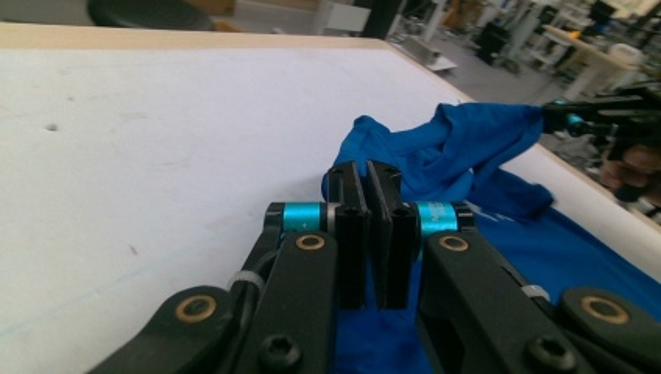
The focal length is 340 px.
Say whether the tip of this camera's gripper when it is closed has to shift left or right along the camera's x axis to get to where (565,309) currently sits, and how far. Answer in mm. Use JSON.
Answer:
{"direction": "right", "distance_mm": 29}

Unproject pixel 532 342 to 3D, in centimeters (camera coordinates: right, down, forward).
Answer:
(2.9, 2.2, 4.7)

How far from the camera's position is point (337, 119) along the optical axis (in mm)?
340

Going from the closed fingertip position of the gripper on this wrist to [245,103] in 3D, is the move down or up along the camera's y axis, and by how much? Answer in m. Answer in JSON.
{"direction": "up", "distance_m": 0.079}

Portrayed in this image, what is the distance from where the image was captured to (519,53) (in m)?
4.439

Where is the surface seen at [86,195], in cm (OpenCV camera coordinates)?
(-12.5, 0.5, 17.2)

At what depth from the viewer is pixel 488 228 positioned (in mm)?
286

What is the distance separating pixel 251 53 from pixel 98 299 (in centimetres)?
30.5

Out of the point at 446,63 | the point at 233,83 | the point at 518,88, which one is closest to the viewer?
the point at 233,83

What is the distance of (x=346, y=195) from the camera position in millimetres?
94

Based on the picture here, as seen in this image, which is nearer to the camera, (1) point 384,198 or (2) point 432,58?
(1) point 384,198

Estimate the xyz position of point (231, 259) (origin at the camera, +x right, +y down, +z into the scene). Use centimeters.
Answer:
(-5.1, 3.9, 17.7)

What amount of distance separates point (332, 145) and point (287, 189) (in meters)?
0.080

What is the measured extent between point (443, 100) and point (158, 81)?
407mm

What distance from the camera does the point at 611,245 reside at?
37.0cm

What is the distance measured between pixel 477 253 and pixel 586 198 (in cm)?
49.4

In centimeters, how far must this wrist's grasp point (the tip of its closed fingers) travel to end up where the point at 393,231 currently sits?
3.2

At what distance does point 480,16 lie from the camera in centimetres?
426.2

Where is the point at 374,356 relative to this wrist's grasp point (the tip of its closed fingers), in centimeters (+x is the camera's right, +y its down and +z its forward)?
(1.1, 7.3, 4.5)

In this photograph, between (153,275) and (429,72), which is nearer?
(153,275)

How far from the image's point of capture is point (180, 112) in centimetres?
25.0

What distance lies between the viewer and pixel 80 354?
12.4 centimetres

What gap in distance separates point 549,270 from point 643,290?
0.316 feet

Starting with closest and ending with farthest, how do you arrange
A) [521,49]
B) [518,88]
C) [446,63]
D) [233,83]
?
[233,83]
[446,63]
[518,88]
[521,49]

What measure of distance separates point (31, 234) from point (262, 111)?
186 millimetres

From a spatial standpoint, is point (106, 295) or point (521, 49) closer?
point (106, 295)

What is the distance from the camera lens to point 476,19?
4.300 meters
